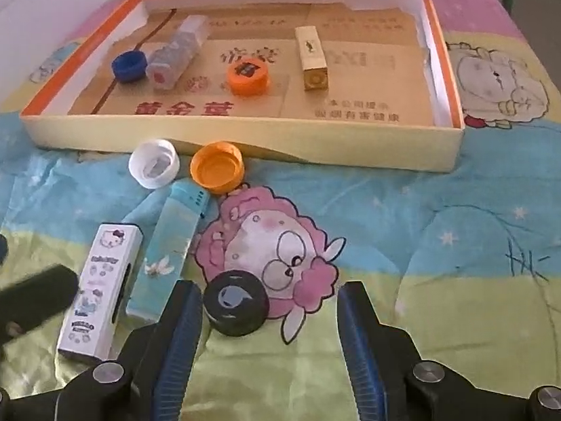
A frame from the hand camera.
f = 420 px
After spinning the image a half circle, would the blue cap located at (129, 66) lie left or right of centre? Answer: Right
Which way should a virtual pan shift the view, left or right, so that the teal slim box located at (168, 245) drifts toward the edge? Answer: Right
If the shallow cardboard box lid is dragged toward the black round cap located at (236, 303), which side of the shallow cardboard box lid trails, right or left? Answer: Left
